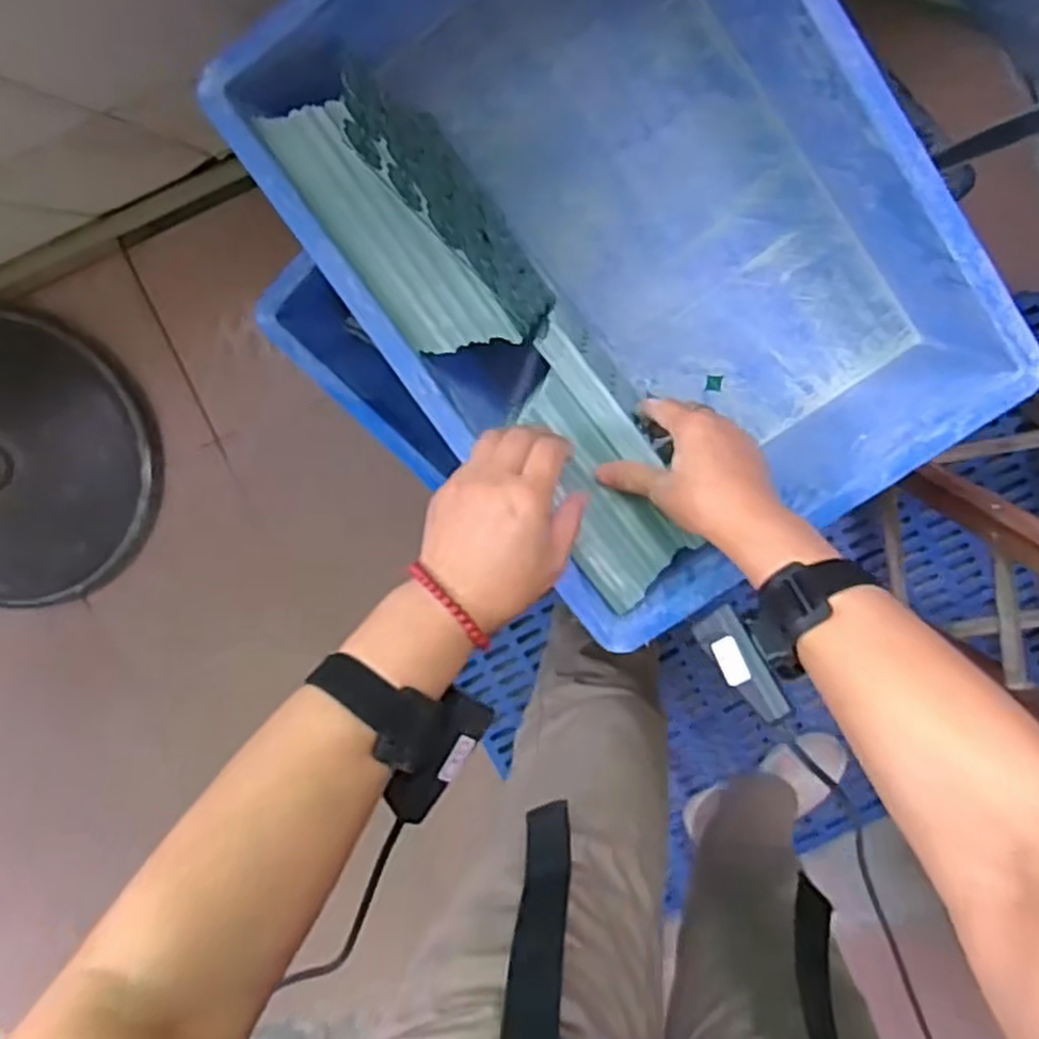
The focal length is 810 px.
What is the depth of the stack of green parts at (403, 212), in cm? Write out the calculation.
Edge pixels: (346, 74), (531, 341)
Real size ~ 22.8 cm
Apparent size = sqrt((531 - 346)**2 + (341 - 74)**2) = 325 px
Distance = focal length * real size / apparent size = 810 * 22.8 / 325 = 56.8 cm
